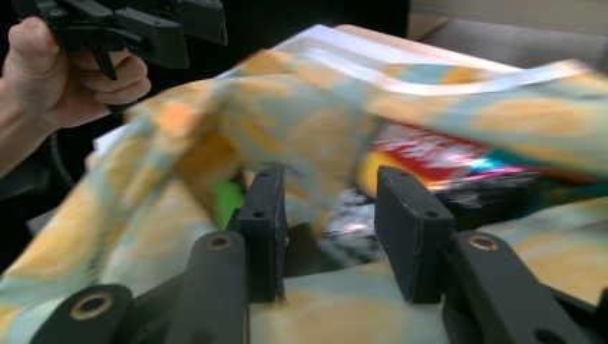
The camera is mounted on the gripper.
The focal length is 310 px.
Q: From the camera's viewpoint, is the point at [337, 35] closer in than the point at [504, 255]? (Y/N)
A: N
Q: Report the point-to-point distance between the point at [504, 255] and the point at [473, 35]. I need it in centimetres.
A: 195.1
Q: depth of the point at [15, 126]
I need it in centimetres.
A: 25.5
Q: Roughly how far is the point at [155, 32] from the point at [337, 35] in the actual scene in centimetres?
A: 49.4
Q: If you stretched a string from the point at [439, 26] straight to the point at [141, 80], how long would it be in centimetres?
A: 197.6
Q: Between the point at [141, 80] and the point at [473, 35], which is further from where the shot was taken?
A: point at [473, 35]
